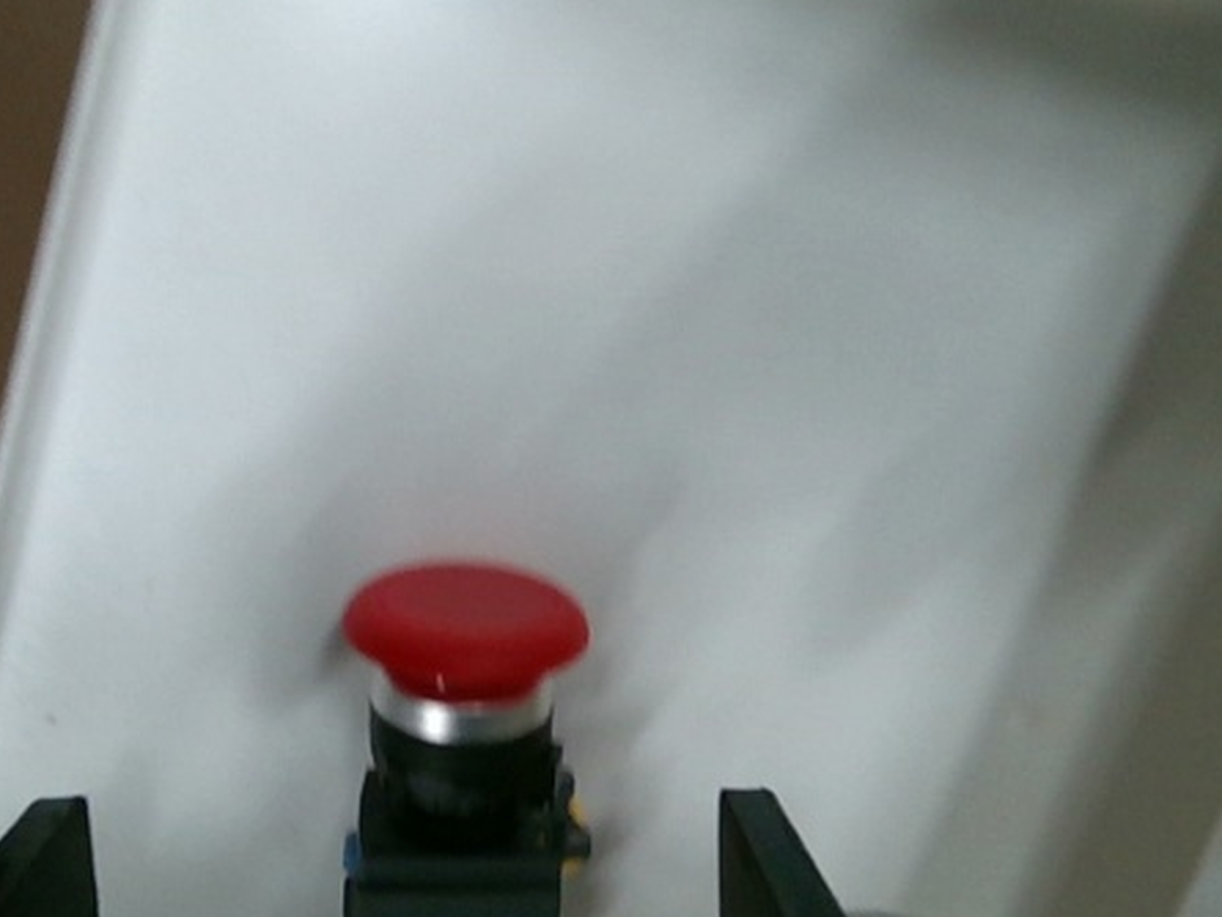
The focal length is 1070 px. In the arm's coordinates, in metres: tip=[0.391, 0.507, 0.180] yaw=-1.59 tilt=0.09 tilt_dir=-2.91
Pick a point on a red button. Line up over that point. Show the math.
Red button: pixel (459, 632)
Spot straight below the gripper: (414, 656)
Error right in the image: about 0.010 m
Error up in the image: about 0.004 m
Image right, in the arm's axes = (cos(yaw), sin(yaw)) = (cos(-1.59), sin(-1.59)) = (-0.019, -1.000)
Image up, in the arm's axes = (-sin(yaw), cos(yaw)) = (1.000, -0.019)
Move = error right * image right + error up * image up = 0.010 * (-0.019, -1.000) + 0.004 * (1.000, -0.019) = (0.004, -0.010) m
Target = tip + move = (0.391, 0.507) + (0.004, -0.010) = (0.395, 0.497) m
Length of the move = sqrt(0.004^2 + (-0.010)^2) = 0.011 m
Lined up to begin with (within 0.02 m)? 0.011 < 0.02, so yes
